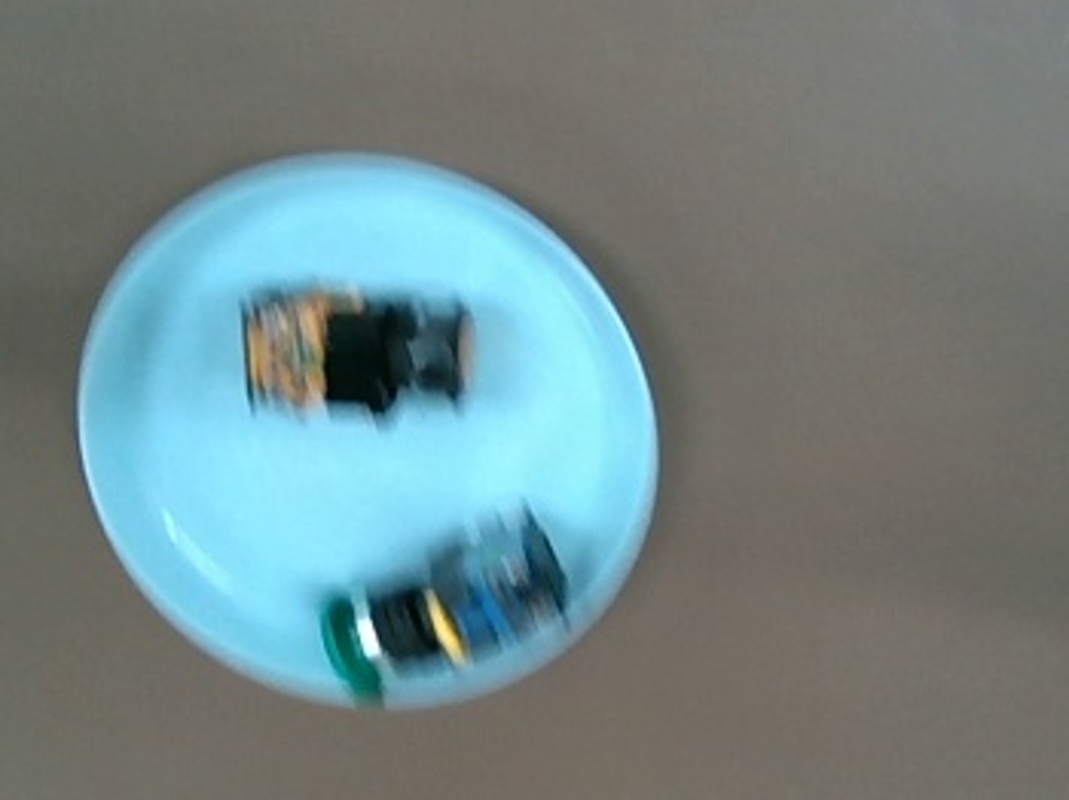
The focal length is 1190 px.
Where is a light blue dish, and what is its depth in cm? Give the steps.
Pixel: (242, 514)
Opposite edges: (80, 432), (655, 432)
Span in pixels = 655 - 80 = 575 px
Actual span ≈ 18.6 cm
Depth = focal length · actual span / span in pixels = 1190 · 18.6 / 575 = 38.5 cm
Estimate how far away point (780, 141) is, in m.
0.360
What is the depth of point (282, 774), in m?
0.445
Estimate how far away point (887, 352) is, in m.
0.383
